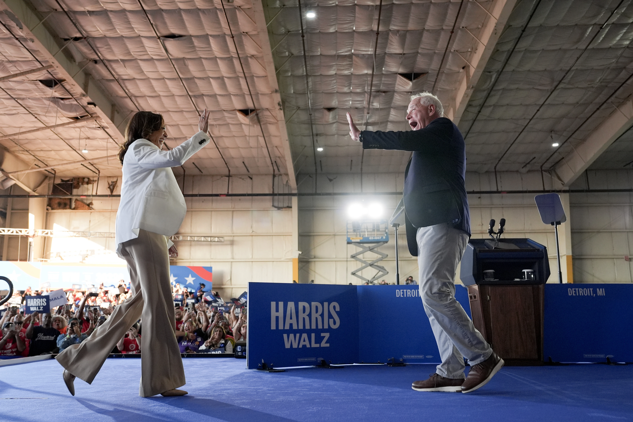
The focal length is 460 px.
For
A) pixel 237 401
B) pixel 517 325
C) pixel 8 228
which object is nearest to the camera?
pixel 237 401

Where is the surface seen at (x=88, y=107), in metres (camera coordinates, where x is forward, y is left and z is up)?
(12.41, 6.10, 2.76)

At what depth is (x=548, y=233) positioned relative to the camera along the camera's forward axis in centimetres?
1717

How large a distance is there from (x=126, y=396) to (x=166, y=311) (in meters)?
0.39

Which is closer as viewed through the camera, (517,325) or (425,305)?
(425,305)

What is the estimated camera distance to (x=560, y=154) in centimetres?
1641

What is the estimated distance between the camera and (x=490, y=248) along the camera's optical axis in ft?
11.5

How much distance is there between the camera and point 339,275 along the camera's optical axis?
17438 millimetres

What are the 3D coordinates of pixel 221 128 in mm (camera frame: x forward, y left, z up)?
(13961, 2865, 2484)

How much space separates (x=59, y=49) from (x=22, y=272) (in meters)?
8.38

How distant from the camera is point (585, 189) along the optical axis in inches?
683

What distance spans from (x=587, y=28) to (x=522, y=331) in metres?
8.67

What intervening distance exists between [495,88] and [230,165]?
9637 millimetres

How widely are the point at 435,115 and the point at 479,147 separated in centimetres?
1401

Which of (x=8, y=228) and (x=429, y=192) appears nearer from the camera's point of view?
(x=429, y=192)

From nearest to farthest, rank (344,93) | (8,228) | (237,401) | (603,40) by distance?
(237,401)
(603,40)
(344,93)
(8,228)

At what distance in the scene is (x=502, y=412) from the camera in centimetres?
162

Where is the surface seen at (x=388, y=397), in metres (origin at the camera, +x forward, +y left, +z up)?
(1.98, -0.31, -0.79)

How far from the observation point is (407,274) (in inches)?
674

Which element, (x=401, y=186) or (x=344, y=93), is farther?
(x=401, y=186)

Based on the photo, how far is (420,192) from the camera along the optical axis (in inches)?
91.1

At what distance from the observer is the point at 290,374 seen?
9.48 feet

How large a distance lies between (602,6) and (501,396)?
31.4 ft
